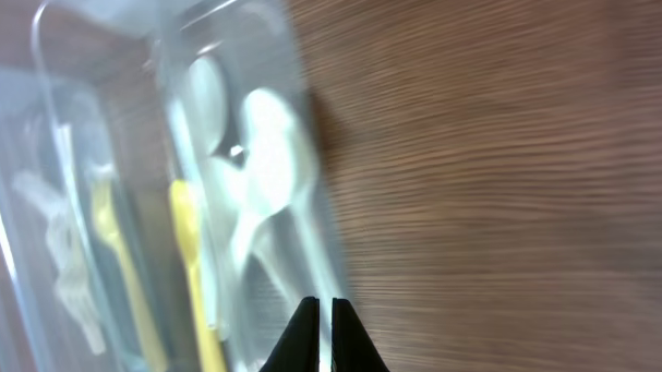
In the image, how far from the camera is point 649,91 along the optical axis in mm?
134

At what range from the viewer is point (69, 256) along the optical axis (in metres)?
0.308

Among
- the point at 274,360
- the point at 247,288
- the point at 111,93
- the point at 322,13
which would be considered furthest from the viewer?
the point at 111,93

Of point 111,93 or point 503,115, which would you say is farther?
point 111,93

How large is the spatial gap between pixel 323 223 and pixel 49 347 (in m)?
0.341

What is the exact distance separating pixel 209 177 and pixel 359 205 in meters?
0.096

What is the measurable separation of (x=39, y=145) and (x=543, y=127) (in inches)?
14.78

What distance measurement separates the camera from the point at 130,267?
27.7 cm

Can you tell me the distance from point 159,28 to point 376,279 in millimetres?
206

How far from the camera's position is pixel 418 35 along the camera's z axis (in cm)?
16.5

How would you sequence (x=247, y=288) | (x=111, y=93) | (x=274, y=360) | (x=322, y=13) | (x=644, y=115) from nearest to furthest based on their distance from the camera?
(x=274, y=360) → (x=644, y=115) → (x=322, y=13) → (x=247, y=288) → (x=111, y=93)

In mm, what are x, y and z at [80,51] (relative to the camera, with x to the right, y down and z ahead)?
(-189, -101, 261)

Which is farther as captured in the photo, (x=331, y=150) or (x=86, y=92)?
(x=86, y=92)

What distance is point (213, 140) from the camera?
0.713 feet

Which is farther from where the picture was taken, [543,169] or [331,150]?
[331,150]

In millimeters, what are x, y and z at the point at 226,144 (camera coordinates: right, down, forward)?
(-63, -25, 211)

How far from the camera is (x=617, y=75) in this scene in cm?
13.7

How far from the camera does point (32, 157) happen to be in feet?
1.011

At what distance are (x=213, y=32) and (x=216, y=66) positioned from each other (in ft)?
0.064

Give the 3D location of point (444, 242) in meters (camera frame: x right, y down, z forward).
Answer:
(0.055, 0.028, 0.174)

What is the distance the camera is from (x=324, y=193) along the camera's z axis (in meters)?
0.197

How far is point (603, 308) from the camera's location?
15.1 centimetres

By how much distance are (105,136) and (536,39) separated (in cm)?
28.6
